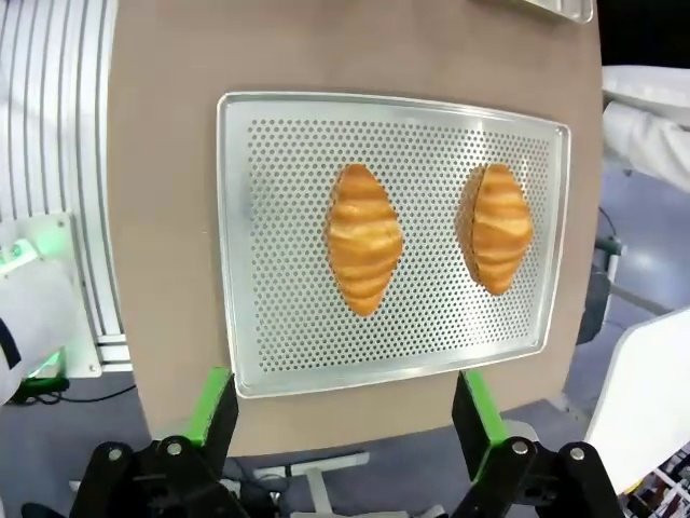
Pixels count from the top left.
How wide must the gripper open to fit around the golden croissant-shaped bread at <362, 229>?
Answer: Close to 6.9 cm.
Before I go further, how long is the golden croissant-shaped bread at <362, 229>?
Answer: Around 14.3 cm long.
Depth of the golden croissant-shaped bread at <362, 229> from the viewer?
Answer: Around 34.4 cm.
